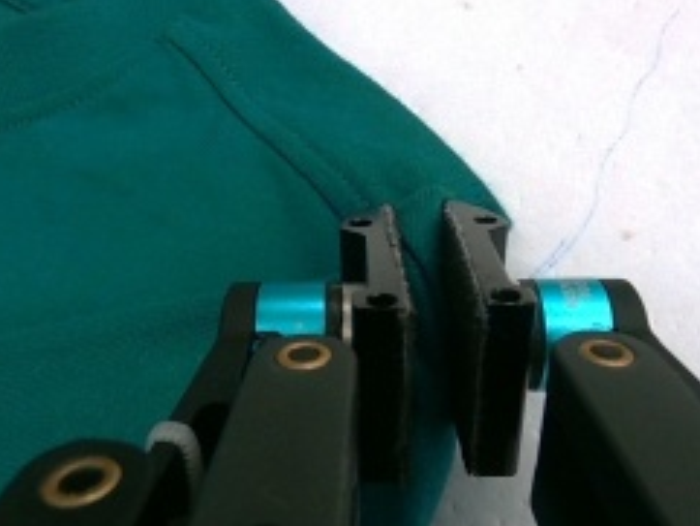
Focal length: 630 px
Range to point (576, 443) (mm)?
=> 68
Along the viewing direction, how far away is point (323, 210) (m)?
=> 0.125
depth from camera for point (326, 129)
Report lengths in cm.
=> 13.1
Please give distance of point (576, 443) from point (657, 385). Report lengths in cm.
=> 1.1
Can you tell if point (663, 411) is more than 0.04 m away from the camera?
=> Yep.
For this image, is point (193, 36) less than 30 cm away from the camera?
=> Yep.
